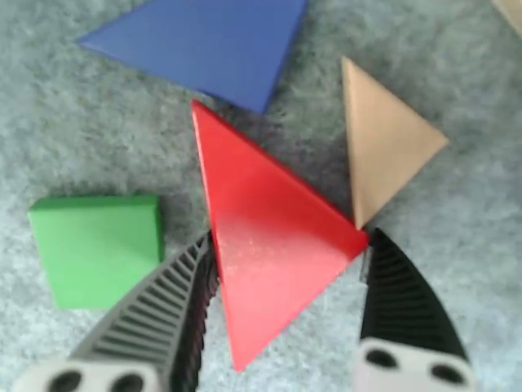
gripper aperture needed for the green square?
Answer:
38 mm.
